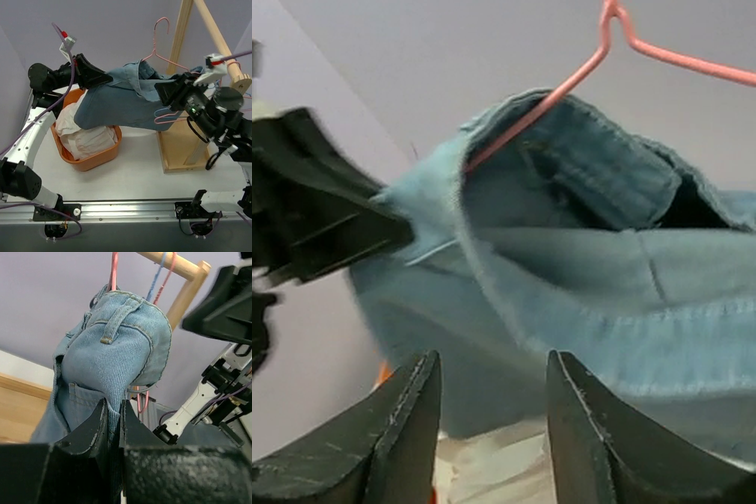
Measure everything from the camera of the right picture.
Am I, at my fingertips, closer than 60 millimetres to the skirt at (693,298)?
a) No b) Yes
a) No
